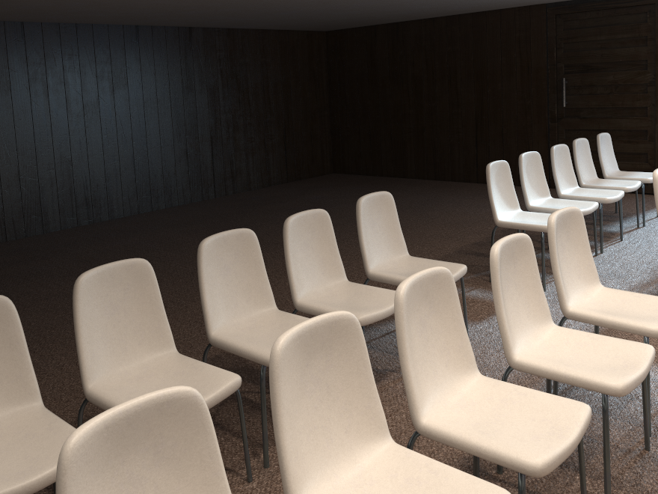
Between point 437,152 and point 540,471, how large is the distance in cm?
828

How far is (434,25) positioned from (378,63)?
118 centimetres

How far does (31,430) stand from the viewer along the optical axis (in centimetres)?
232

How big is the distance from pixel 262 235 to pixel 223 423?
3.91 m

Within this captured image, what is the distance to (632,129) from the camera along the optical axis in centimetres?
810

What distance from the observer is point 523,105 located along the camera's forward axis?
8.87 meters

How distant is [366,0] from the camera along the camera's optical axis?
6930 mm

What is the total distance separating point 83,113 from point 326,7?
323 centimetres

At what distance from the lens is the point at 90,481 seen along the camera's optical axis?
145 centimetres

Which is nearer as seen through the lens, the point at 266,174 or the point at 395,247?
the point at 395,247

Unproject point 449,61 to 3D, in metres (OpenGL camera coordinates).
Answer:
(1.78, 2.73, -9.43)

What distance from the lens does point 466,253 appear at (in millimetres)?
5972

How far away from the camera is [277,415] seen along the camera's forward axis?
1.84 metres

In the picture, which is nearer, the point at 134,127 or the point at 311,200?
the point at 134,127

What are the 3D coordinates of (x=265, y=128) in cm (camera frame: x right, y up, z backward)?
(-100, 184, -1007)

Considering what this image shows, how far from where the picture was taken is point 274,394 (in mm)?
1840

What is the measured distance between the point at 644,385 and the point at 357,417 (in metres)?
1.41

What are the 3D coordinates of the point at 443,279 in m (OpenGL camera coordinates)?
(0.42, -0.11, -2.45)

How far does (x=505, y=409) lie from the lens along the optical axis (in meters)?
2.34

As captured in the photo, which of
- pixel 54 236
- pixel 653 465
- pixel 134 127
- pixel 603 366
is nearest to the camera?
pixel 603 366

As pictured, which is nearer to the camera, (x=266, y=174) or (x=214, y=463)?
(x=214, y=463)

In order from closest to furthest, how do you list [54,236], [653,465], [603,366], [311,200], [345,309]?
[603,366]
[653,465]
[345,309]
[54,236]
[311,200]

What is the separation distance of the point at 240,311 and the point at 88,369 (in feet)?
2.71
